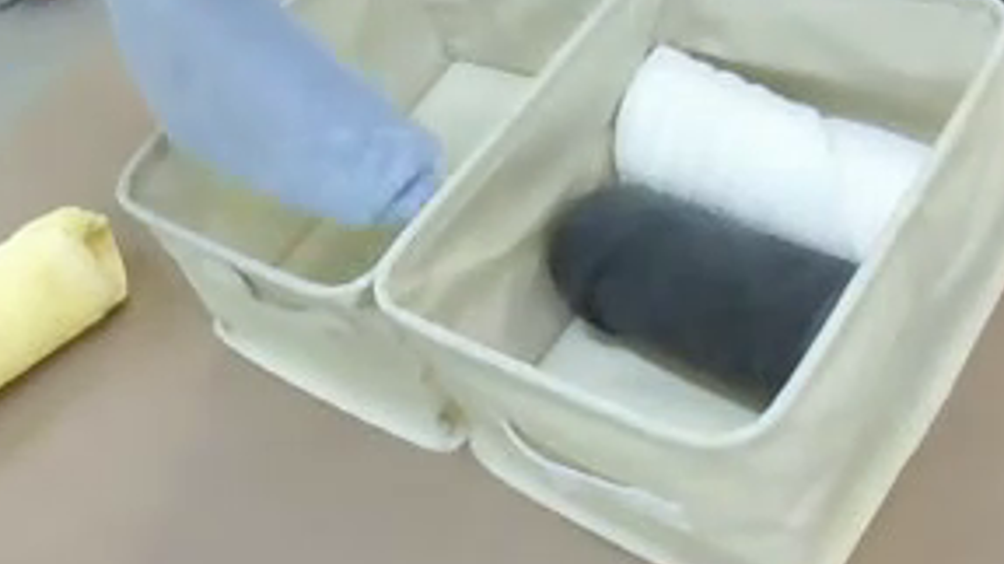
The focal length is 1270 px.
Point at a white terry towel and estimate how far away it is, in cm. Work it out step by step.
Location: (701, 131)
Opposite edges: (742, 218), (787, 100)
Apparent span = √((787 - 742)² + (218 - 100)²) = 126 px
Real span ≈ 6.9 cm
Distance = focal length · real span / apparent span = 1270 · 6.9 / 126 = 69.5 cm
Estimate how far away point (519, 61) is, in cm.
85.4
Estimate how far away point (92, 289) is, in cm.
84.1
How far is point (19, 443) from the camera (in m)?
0.828
